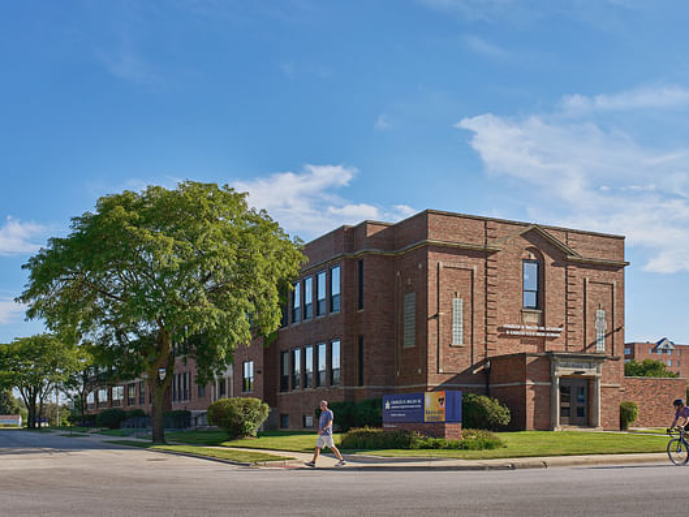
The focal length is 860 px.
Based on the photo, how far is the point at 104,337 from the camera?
3697cm

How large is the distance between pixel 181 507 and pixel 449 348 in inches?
1024

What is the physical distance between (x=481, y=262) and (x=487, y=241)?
3.48ft

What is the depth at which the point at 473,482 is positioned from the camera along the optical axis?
1701cm

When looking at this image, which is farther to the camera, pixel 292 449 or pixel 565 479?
pixel 292 449

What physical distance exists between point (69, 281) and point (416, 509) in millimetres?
25694

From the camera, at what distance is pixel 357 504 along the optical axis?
1312 cm

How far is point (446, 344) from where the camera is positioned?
125 ft

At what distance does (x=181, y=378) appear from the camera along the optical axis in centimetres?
6973

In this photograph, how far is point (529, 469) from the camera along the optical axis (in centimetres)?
2147

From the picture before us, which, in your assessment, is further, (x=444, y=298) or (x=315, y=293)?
(x=315, y=293)

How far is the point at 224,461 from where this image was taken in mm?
25417

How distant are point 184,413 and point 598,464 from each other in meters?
39.6

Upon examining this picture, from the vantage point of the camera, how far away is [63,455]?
30.5 meters

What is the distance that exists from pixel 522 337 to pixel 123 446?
61.4 ft

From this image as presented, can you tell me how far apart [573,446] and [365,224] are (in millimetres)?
17566

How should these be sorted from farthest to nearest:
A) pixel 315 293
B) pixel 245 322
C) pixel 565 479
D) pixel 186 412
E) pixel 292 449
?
pixel 186 412 → pixel 315 293 → pixel 245 322 → pixel 292 449 → pixel 565 479

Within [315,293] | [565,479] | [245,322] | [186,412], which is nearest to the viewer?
[565,479]

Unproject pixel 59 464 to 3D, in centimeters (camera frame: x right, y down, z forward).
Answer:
(-836, 604, 2526)

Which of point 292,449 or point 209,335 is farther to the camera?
point 209,335

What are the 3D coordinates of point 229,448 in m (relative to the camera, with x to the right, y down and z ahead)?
(-4.15, 6.89, 31.20)

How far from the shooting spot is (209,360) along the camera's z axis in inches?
1467

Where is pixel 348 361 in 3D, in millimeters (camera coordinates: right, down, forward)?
(189, 4975, 41593)
